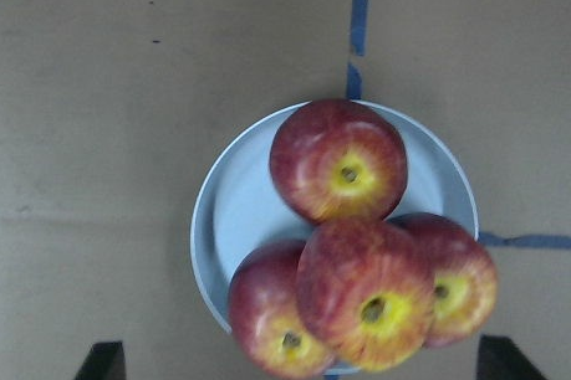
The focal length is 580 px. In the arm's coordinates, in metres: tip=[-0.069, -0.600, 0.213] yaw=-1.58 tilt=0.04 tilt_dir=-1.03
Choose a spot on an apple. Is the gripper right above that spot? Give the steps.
Apple: at (336, 155)
Spot straight below the gripper: (264, 207)
Error right in the picture ≈ 0.036 m
Error up in the picture ≈ 0.039 m
Picture right, in the arm's axes = (cos(yaw), sin(yaw)) = (cos(-1.58), sin(-1.58)) = (-0.009, -1.000)
Picture up, in the arm's axes = (-sin(yaw), cos(yaw)) = (1.000, -0.009)
Move = error right · picture right + error up · picture up = 0.036 · (-0.009, -1.000) + 0.039 · (1.000, -0.009) = (0.039, -0.036) m
Target = tip + move = (-0.069, -0.600) + (0.039, -0.036) = (-0.030, -0.636) m
Length of the move = √(0.039² + (-0.036)²) = 0.053 m
Lined up (within 0.02 m)? 0.053 ≥ 0.02, so no
